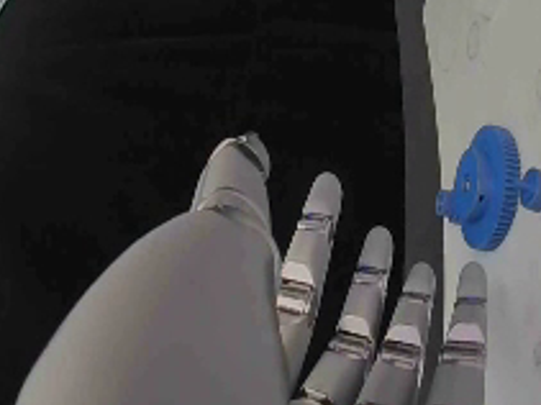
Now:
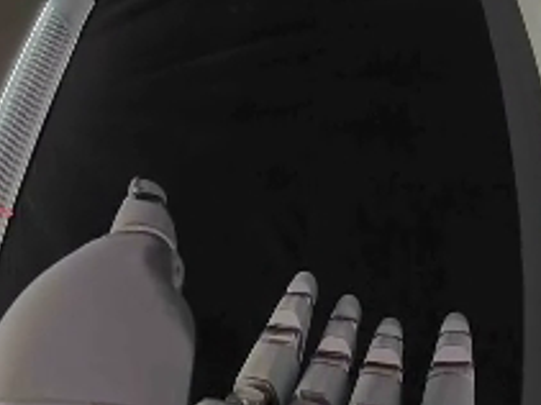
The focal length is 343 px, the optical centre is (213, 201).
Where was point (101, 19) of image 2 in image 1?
out of view
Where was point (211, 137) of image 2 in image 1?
[126, 118]
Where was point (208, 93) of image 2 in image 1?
[130, 75]
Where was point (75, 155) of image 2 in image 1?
out of view
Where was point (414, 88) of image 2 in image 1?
[327, 108]
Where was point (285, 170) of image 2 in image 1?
[194, 163]
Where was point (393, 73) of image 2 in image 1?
[310, 91]
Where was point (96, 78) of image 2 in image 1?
[21, 38]
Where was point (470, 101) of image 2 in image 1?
[378, 130]
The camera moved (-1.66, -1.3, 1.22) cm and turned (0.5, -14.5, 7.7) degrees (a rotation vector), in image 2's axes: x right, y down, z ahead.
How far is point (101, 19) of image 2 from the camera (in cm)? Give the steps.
Match in image 1: out of view, so can't triangulate
Depth ≈ 152.3 cm
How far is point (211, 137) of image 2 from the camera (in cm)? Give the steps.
Match in image 1: (126, 118)
Lens distortion: too large to triangulate
Depth ≈ 86.1 cm
